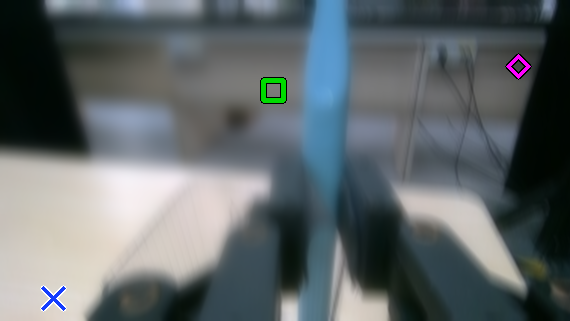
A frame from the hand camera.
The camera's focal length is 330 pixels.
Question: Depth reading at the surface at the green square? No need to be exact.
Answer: 1.6 m

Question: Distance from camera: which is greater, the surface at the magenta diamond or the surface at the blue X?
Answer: the surface at the magenta diamond

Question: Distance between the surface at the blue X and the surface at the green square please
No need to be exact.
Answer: 1.4 m

